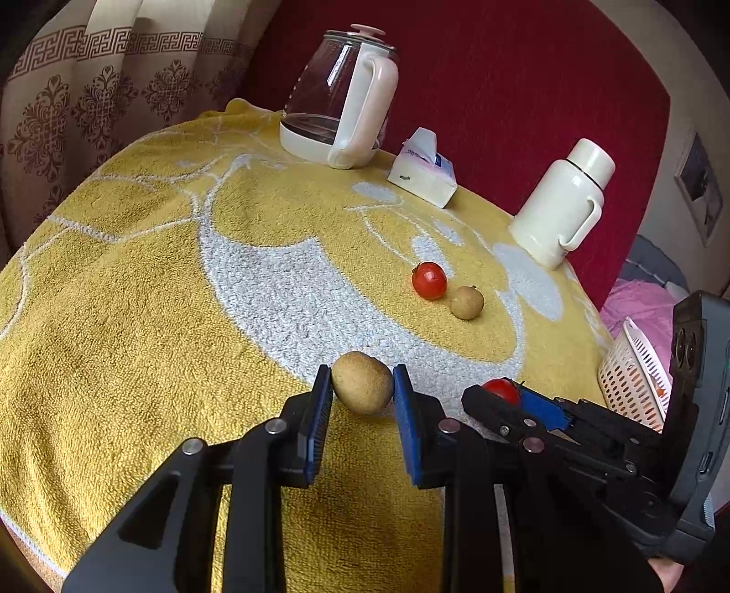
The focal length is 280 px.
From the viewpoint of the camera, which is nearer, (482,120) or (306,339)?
(306,339)

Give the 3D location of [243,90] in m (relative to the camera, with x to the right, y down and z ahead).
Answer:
(-0.410, -0.731, 0.704)

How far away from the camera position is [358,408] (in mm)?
112

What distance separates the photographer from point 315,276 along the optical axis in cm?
18.8

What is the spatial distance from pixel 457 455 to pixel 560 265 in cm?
55.9

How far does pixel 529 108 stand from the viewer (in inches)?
26.53

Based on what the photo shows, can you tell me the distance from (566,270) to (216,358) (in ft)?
1.96

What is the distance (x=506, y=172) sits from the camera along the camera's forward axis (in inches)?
31.43

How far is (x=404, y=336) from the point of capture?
0.18m

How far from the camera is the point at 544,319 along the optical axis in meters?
0.28

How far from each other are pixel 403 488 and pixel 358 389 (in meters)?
0.06

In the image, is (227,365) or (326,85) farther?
(326,85)

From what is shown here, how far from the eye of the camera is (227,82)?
22.77 inches

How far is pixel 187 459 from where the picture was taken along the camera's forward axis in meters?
0.06

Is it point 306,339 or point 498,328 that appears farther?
point 498,328

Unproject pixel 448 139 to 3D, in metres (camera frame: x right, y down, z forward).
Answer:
(0.277, -0.520, 0.765)

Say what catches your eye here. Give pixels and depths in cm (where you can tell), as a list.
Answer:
- cream flask (563,205): 35.4 cm
- red fruit (500,389): 14.4 cm
- glass kettle (340,98)
- white perforated basket (625,373)
- yellow-and-white towel (136,319): 11.3 cm
- tissue pack (421,175): 35.1 cm

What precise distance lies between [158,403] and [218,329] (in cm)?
5.2
